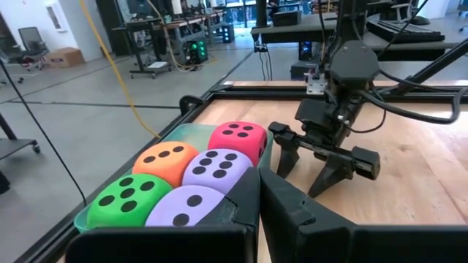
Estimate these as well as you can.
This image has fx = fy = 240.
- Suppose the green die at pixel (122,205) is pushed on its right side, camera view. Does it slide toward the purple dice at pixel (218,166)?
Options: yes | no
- no
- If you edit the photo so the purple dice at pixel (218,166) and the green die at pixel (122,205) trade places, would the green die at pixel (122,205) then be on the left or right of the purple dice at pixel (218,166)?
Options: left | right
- right
